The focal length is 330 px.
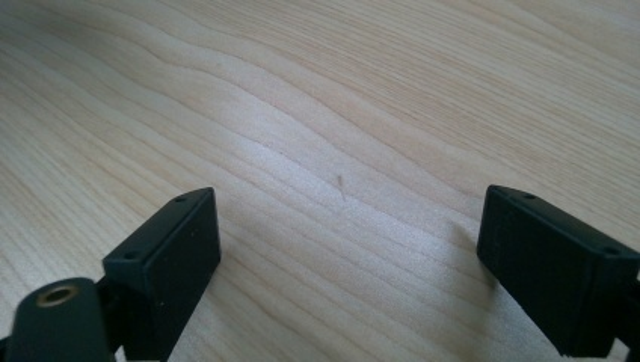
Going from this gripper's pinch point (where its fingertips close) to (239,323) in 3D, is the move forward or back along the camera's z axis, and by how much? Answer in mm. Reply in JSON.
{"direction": "back", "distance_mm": 21}

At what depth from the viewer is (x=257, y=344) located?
0.089m

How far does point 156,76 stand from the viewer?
0.138m

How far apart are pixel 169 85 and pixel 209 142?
0.036m

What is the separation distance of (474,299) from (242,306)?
6.7 cm

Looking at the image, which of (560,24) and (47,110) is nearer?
(47,110)

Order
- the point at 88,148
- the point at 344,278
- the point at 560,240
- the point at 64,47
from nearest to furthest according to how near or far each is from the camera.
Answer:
the point at 560,240
the point at 344,278
the point at 88,148
the point at 64,47

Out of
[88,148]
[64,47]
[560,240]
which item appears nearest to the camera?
[560,240]

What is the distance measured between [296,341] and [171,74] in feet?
0.381

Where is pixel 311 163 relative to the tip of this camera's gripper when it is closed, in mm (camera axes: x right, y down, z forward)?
(-12, -13, 5)

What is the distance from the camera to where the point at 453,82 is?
13.7 centimetres

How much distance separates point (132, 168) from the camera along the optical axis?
11.6 cm

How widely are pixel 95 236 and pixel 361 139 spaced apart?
9.5 cm

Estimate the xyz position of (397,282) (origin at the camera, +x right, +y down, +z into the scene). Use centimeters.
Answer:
(2.3, 3.0, 9.7)

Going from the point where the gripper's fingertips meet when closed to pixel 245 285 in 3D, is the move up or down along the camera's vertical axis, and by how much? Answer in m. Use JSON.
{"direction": "down", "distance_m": 0.024}

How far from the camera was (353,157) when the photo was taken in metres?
0.119

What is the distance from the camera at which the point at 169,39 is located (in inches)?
5.87

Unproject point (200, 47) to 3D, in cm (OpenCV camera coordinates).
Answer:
(-5.4, -6.0, 14.7)

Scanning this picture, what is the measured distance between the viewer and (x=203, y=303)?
0.309 ft

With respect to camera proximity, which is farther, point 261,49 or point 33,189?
point 261,49

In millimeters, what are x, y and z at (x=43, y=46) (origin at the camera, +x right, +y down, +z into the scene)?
(-124, -61, 147)

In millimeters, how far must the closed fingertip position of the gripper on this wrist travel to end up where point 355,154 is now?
18

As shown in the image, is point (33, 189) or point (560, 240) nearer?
point (560, 240)

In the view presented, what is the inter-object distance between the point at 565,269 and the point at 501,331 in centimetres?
3.8

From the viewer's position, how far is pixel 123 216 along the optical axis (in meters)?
0.107

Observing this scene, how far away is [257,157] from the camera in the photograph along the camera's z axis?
11.8cm

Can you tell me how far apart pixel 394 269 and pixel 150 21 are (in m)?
0.156
